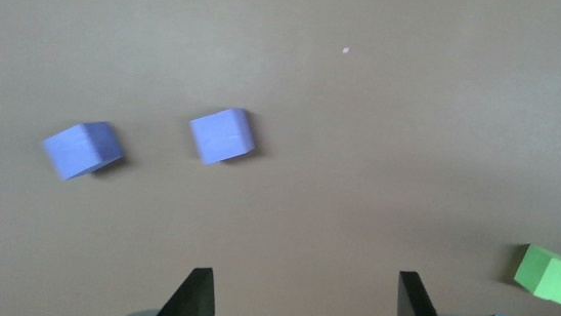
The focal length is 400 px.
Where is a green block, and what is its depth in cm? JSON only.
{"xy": [554, 276], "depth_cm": 54.6}
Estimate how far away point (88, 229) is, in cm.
60.2
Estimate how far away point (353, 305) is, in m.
0.615
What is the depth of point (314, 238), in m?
0.603
